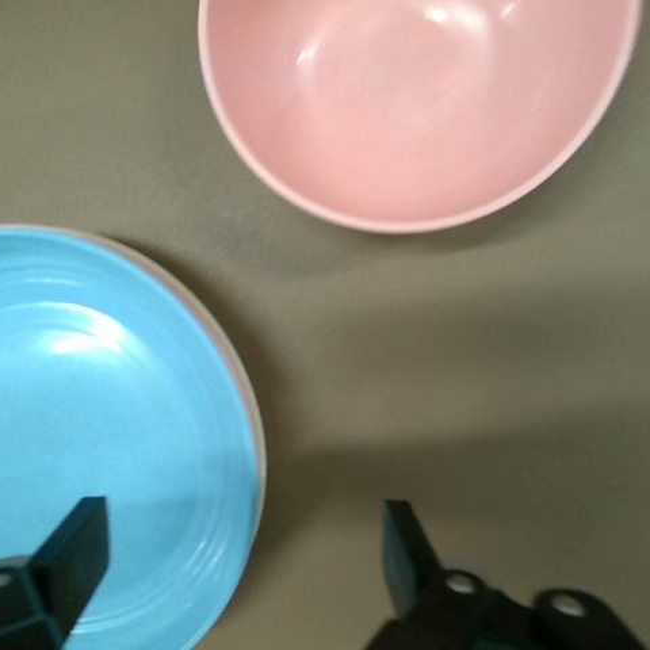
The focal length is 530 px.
The vertical component of the pink plate at pixel 394,115's offset from the gripper axis, in the wrist image, is 13.9 cm up.
Per the wrist feed, pointing the jaws at the blue plate at pixel 35,371 needs a move up.
Lining my fingers up with the blue plate at pixel 35,371 takes a sideways move of 10.1 cm to the left.
Along the gripper's pointing direction, the pink plate at pixel 394,115 lies ahead of the fingertips by 6.5 cm.
